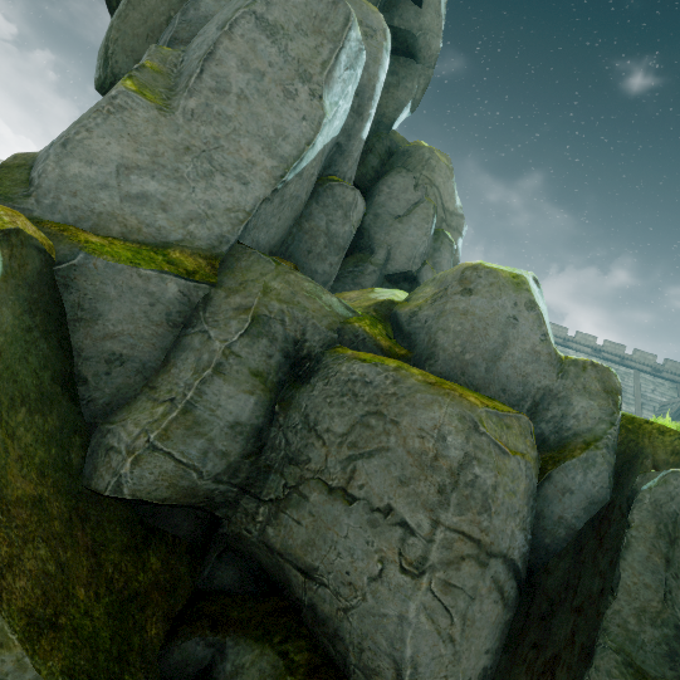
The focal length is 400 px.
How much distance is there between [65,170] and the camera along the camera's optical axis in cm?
754

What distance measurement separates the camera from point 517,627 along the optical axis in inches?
232

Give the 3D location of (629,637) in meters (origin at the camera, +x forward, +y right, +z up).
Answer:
(4.59, 3.58, -3.69)

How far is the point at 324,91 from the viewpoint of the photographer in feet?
32.2

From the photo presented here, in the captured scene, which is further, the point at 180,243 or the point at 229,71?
the point at 229,71

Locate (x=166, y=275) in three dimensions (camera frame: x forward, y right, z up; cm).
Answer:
(712, -293, 107)

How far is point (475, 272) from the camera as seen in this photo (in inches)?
301

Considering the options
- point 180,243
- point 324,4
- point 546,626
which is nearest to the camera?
point 546,626

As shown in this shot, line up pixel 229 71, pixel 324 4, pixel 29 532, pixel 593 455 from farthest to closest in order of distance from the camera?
pixel 324 4
pixel 229 71
pixel 593 455
pixel 29 532

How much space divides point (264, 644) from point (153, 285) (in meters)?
5.89

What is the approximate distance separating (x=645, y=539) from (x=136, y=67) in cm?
1182

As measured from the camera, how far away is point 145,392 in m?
6.76

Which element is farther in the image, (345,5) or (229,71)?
(345,5)

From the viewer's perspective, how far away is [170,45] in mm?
10273

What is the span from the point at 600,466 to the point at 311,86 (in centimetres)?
988

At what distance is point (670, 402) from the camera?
34917 millimetres

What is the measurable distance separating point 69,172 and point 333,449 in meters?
6.70

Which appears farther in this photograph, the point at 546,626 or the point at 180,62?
the point at 180,62

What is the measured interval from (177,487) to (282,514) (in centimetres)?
168

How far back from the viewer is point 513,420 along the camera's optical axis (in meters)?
6.20

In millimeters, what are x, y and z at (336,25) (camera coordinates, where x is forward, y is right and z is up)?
(9944, -48, 7431)

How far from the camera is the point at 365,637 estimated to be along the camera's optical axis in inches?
208

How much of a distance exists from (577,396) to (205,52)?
10.0 metres
